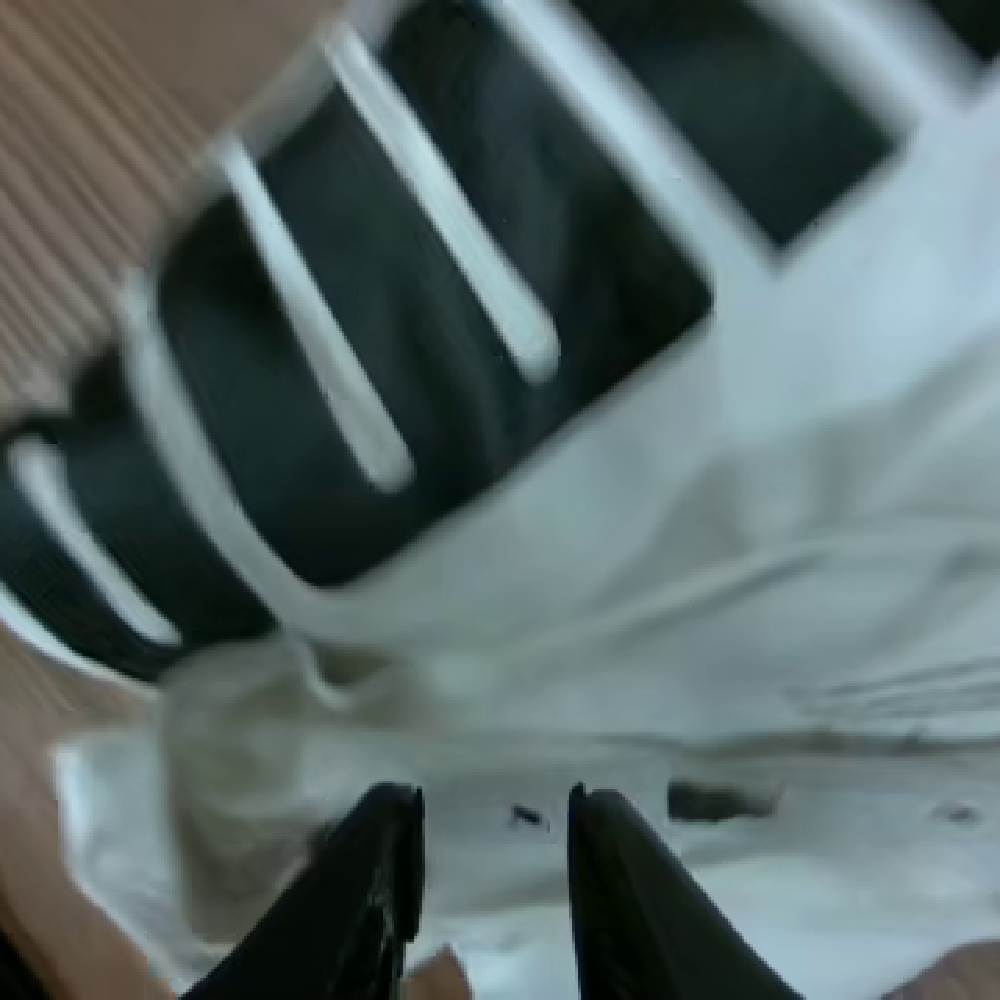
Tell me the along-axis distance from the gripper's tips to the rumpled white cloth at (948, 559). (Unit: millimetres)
The rumpled white cloth at (948, 559) is 36 millimetres ahead.
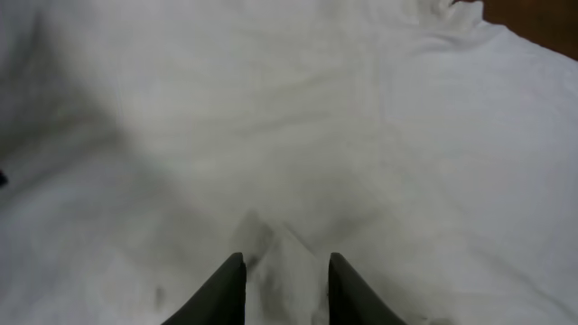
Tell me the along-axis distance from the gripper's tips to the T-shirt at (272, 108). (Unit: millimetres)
The T-shirt at (272, 108) is 81 millimetres ahead.
